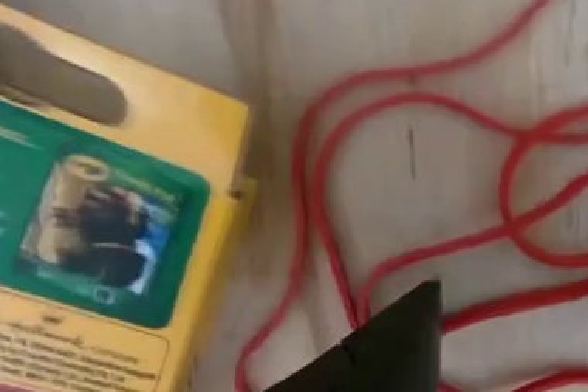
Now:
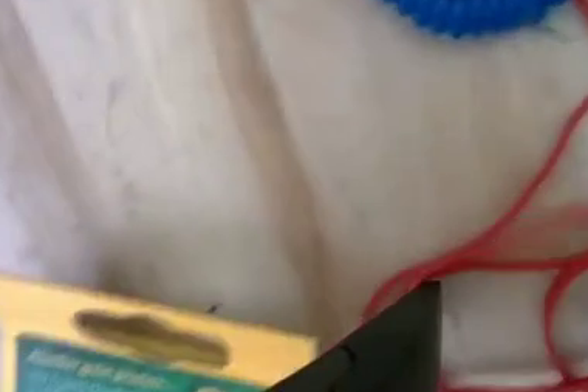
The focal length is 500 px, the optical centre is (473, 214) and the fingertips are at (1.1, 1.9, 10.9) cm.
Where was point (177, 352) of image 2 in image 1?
[48, 92]
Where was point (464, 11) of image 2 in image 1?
out of view
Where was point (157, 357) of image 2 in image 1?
[19, 95]
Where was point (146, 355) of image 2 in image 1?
[3, 89]
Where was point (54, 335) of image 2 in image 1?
out of view
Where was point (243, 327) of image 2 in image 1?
[147, 67]
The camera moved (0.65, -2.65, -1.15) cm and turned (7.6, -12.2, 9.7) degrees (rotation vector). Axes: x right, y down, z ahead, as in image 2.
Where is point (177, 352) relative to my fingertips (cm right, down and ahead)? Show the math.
Match in image 1: (48, 92)
Lens distortion: small
Without the rotation = (48, 92) rotated by (-7.6, 12.2, -9.7) degrees = (202, 226)
Parallax in y = 226 - 352 = -126 px
Pixels from centre = 226 - 214 = 12 px
Depth = (focal length * move down - pixels from centre * move ahead) / parallax = (500 * (-2.65) - 12 * (-1.15)) / (-126) = (-1325 - (-13.8)) / (-126) = -1311.2 / (-126) = 10.4 cm
Right of the camera = (x - centre x) * depth / focal length = (177 - 473) * 10.4 / 500 = -6.2 cm
Down from the camera = (y - centre y) * depth / focal length = (352 - 214) * 10.4 / 500 = 2.9 cm
Offset = (right, down, depth) - fingertips = (-6.2, 2.9, 10.4) - (1.1, 1.9, 10.9) = (-7.3, 1.0, -0.5) cm
Between the fingers? no
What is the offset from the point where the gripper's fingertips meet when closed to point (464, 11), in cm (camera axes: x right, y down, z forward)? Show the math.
Match in image 1: out of view, so can't triangulate
Depth ~ 9.1 cm
Right of the camera = (x - centre x) * depth / focal length = (464 - 473) * 9.1 / 500 = -0.2 cm
Down from the camera = (y - centre y) * depth / focal length = (11 - 214) * 9.1 / 500 = -3.7 cm
Offset = (right, down, depth) - fingertips = (-0.2, -3.7, 9.1) - (1.1, 1.9, 10.9) = (-1.3, -5.6, -1.8) cm
Between the fingers? no
